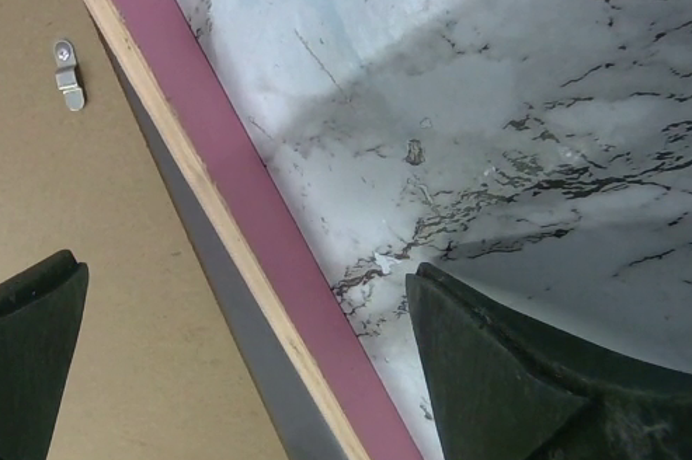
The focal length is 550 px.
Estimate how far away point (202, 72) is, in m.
0.17
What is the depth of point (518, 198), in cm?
12.2
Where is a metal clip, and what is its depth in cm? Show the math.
Pixel: (63, 53)
Endpoints: (59, 40), (75, 109)
Apparent size = sqrt((75 - 59)^2 + (109 - 40)^2) = 71 px
Physical size ≈ 2.5 cm
Depth = focal length * physical size / apparent size = 550 * 2.5 / 71 = 19.4 cm
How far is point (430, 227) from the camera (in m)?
0.15
